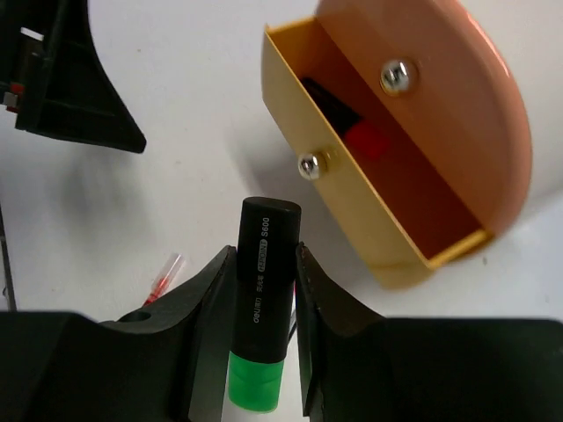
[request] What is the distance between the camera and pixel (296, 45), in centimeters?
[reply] The camera is 29.2 centimeters from pixel (296, 45).
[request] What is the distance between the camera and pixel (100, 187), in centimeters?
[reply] The camera is 40.3 centimeters from pixel (100, 187).
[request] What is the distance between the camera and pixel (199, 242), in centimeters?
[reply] The camera is 38.1 centimeters from pixel (199, 242).
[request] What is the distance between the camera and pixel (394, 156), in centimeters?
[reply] The camera is 30.2 centimeters from pixel (394, 156).
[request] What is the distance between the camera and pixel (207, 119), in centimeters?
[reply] The camera is 44.5 centimeters from pixel (207, 119).
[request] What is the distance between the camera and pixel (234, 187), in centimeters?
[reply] The camera is 40.9 centimeters from pixel (234, 187).
